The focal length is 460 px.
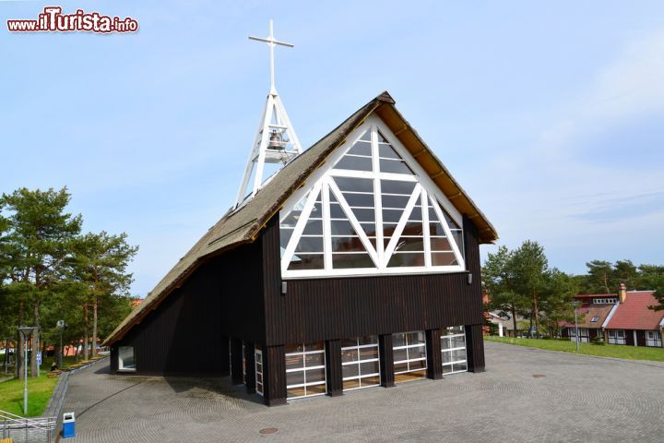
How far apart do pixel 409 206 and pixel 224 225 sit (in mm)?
10697

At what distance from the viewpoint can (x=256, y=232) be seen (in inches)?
626

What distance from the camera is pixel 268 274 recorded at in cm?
1689

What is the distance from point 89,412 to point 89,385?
624 cm

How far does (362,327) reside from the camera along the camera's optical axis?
18.4m

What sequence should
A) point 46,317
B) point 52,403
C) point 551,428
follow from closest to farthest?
point 551,428 < point 52,403 < point 46,317

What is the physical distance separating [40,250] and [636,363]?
34.9m

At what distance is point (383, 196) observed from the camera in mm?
19516

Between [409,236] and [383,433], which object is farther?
[409,236]

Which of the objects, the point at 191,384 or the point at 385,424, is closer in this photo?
the point at 385,424

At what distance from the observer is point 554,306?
50906 millimetres

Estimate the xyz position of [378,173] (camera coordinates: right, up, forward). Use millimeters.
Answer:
(1992, 2032, 19562)

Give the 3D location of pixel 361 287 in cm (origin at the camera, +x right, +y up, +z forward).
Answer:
(117, -266, 1844)

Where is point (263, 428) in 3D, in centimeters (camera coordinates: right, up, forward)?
(-210, -632, 1396)

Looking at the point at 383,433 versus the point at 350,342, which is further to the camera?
the point at 350,342

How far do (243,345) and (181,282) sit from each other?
16.7 ft

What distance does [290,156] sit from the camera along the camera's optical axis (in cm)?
2803

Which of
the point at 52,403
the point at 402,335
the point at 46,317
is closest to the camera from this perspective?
the point at 52,403

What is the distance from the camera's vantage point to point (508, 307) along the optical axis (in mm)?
53344

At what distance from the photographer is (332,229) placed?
59.8 ft

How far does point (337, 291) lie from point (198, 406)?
22.3 ft

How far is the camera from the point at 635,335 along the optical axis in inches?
2092

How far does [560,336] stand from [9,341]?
7578 centimetres
